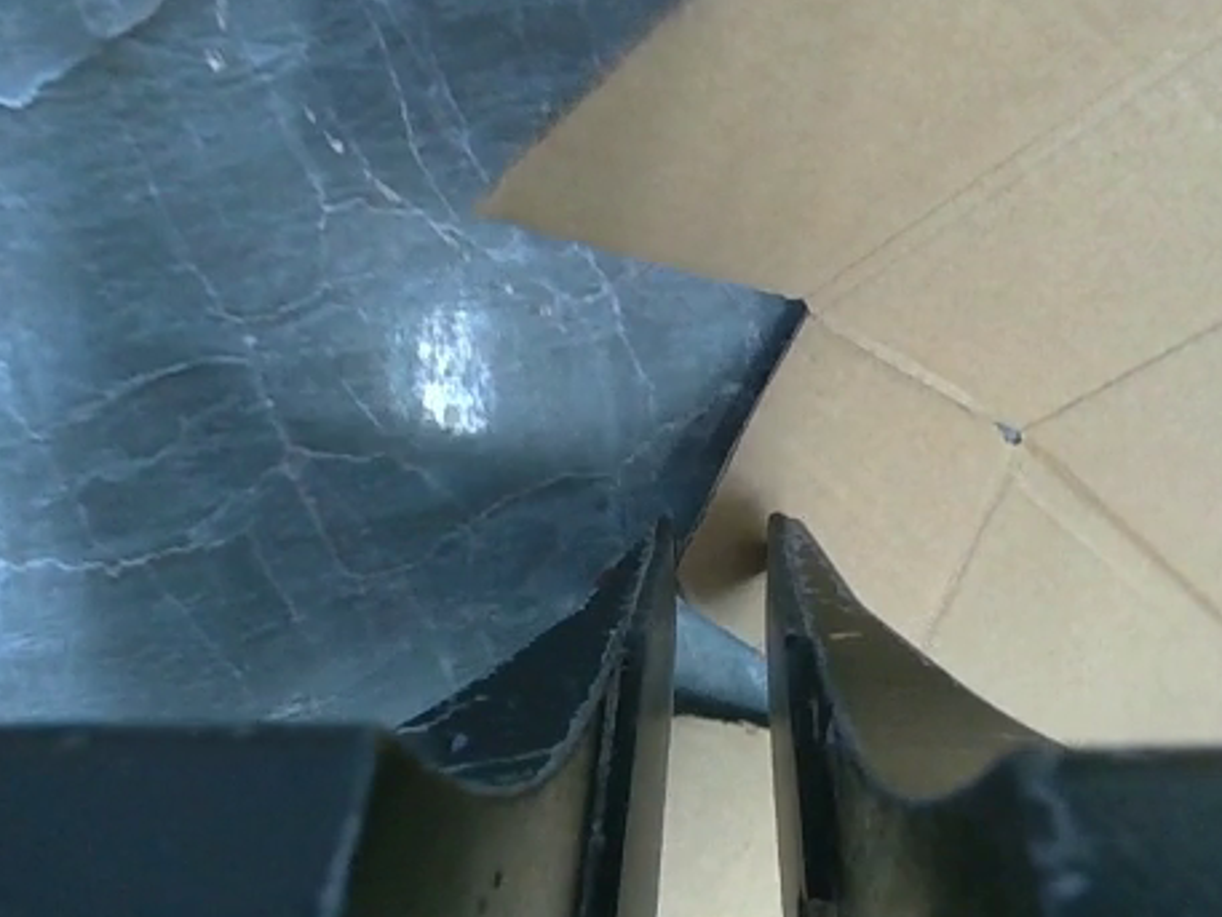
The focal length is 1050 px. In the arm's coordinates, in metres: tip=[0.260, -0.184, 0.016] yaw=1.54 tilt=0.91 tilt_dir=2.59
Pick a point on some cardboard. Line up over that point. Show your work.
Cardboard: at (1105, 102)
Going straight down, the gripper lands at: (696, 536)
Offset right in the image ~ 0.067 m
Offset up in the image ~ 0.066 m
Image right, in the arm's axes = (cos(yaw), sin(yaw)) = (cos(1.54), sin(1.54)) = (0.031, 1.000)
Image up, in the arm's axes = (-sin(yaw), cos(yaw)) = (-1.000, 0.031)
Move = offset right * image right + offset up * image up = 0.067 * (0.031, 1.000) + 0.066 * (-1.000, 0.031) = (-0.064, 0.069) m
New position = tip + move = (0.260, -0.184) + (-0.064, 0.069) = (0.196, -0.115) m
Length of the move = sqrt((-0.064)**2 + 0.069**2) = 0.094 m
Lined up to begin with (within 0.02 m)? 0.094 >= 0.02, so no
